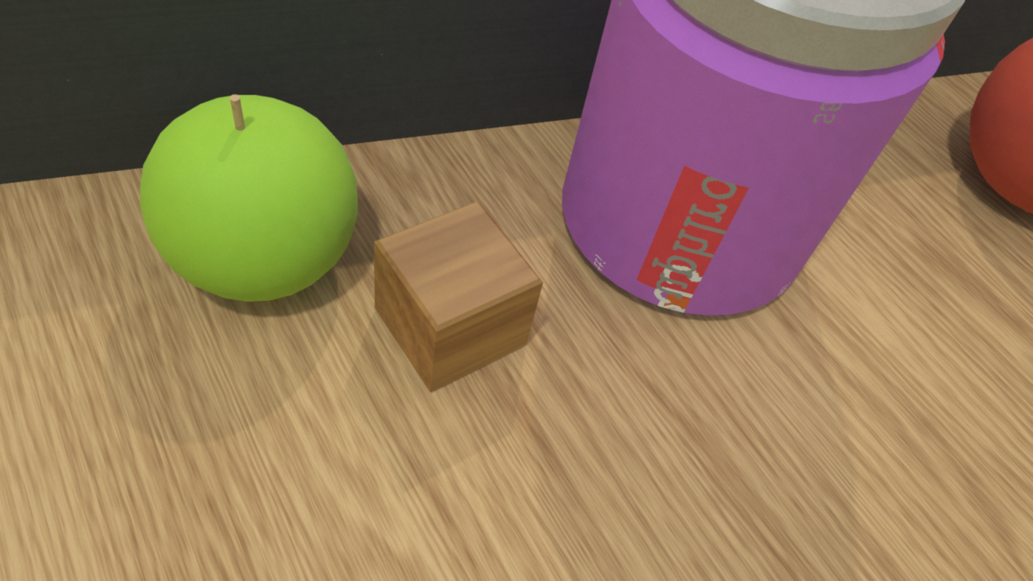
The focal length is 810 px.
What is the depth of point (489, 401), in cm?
23.9
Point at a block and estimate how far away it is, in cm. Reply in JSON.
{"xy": [454, 293], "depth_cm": 21.8}
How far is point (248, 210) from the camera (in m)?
0.209
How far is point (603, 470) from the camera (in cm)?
23.1
